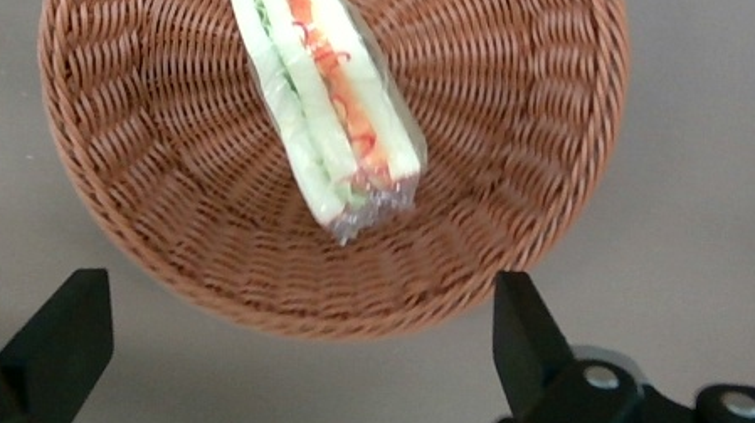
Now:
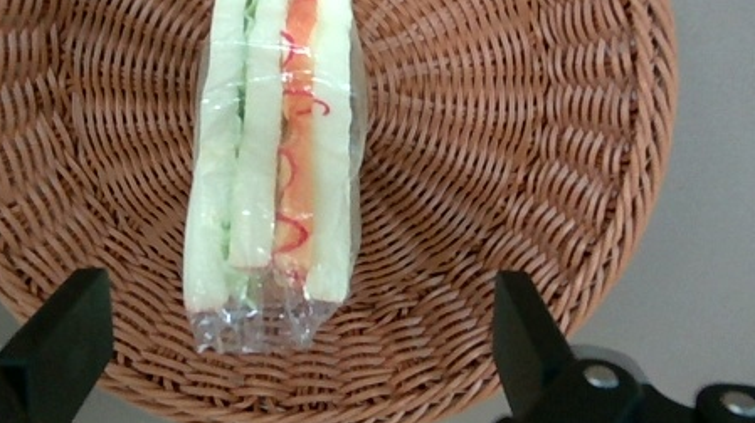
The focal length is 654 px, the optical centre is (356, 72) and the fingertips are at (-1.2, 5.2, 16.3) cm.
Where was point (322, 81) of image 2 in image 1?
[335, 39]
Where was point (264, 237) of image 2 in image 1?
[346, 153]
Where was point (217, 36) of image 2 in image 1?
[252, 49]
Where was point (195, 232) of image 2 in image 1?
[302, 174]
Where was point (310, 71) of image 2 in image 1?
[324, 37]
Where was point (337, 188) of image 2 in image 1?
[379, 100]
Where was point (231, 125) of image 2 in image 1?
[290, 98]
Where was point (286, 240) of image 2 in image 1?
[362, 150]
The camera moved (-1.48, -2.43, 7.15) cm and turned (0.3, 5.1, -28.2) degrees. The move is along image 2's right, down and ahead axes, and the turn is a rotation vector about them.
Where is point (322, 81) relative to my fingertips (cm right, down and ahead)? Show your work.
In image 1: (335, 39)
Lens distortion: small
Without the rotation = (335, 39) rotated by (-0.3, -5.1, 28.2) degrees = (296, 22)
Disparity in y = 22 − 81 = -59 px
Pixels from centre = 22 − 72 = -50 px
Depth = (focal length × move down − pixels from centre × move ahead) ÷ disparity = (654 × (-2.43) − (-50) × 7.15) ÷ (-59) = (-1589.22 − (-357.5)) ÷ (-59) = -1231.72 ÷ (-59) = 20.9 cm
Right of the camera = (x − centre x) × depth ÷ focal length = (322 − 356) × 20.9 ÷ 654 = -1.1 cm
Down from the camera = (y − centre y) × depth ÷ focal length = (81 − 72) × 20.9 ÷ 654 = 0.3 cm
From the fingertips = (right, down, depth) − fingertips = (-1.1, 0.3, 20.9) − (-1.2, 5.2, 16.3) = (0.1, -4.9, 4.6) cm
Is that point where the fingertips would close? no
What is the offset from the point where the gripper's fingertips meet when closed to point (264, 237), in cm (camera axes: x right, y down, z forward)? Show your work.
In image 1: (346, 153)
Lens distortion: small
Without the rotation = (346, 153) rotated by (-0.3, -5.1, 28.2) degrees = (251, 128)
Disparity in y = 128 − 237 = -109 px
Pixels from centre = 128 − 72 = 56 px
Depth = (focal length × move down − pixels from centre × move ahead) ÷ disparity = (654 × (-2.43) − 56 × 7.15) ÷ (-109) = (-1589.22 − 400.4) ÷ (-109) = -1989.62 ÷ (-109) = 18.3 cm
Right of the camera = (x − centre x) × depth ÷ focal length = (264 − 356) × 18.3 ÷ 654 = -2.6 cm
Down from the camera = (y − centre y) × depth ÷ focal length = (237 − 72) × 18.3 ÷ 654 = 4.6 cm
From the fingertips = (right, down, depth) − fingertips = (-2.6, 4.6, 18.3) − (-1.2, 5.2, 16.3) = (-1.4, -0.6, 2.0) cm
Is that point where the fingertips would close? no
